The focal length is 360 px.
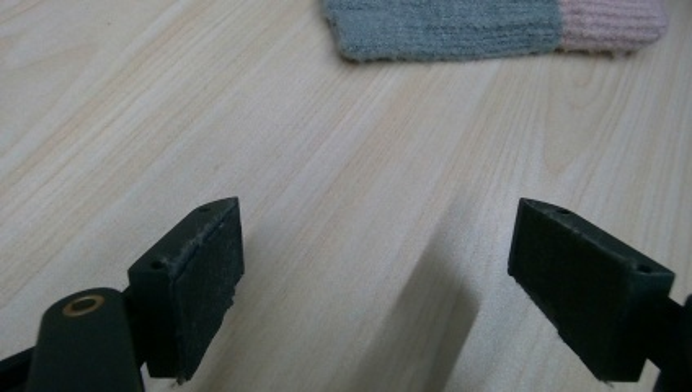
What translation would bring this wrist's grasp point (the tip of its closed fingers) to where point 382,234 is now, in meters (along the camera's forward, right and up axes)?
(0.002, 0.002, -0.005)

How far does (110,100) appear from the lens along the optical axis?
4.71 inches

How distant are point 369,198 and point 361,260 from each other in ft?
0.070

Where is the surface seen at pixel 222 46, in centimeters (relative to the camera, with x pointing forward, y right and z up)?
(13.6, -4.8, 5.8)

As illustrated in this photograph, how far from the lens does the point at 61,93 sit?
11.8cm

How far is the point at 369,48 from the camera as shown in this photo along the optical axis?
13.7cm

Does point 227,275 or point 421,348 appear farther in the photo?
point 421,348

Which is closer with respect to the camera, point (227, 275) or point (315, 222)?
point (227, 275)

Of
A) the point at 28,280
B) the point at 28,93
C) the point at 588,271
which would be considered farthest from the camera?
the point at 28,93

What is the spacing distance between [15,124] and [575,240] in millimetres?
160

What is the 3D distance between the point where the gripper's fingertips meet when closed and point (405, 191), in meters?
0.017

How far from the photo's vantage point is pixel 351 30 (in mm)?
138

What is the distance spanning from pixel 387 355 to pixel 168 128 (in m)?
0.101

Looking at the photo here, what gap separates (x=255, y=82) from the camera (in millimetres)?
131

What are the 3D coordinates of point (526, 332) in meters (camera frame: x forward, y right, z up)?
(0.109, 0.056, -0.042)

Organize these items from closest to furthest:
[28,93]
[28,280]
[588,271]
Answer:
[588,271], [28,280], [28,93]

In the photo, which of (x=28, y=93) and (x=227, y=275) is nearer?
(x=227, y=275)

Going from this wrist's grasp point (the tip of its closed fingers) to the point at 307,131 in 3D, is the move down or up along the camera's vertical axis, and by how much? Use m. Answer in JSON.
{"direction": "up", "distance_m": 0.031}

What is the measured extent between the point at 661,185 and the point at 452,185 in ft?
0.293

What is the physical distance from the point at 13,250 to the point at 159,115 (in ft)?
0.184

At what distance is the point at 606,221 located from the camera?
0.130 meters

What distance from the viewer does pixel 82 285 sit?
0.097 meters

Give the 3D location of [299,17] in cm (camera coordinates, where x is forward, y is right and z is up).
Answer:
(14.8, -2.0, 7.5)

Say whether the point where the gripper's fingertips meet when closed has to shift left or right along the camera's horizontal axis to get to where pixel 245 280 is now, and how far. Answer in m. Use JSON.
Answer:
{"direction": "left", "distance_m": 0.039}

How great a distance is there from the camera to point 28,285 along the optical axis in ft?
0.311

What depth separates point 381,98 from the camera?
137 mm
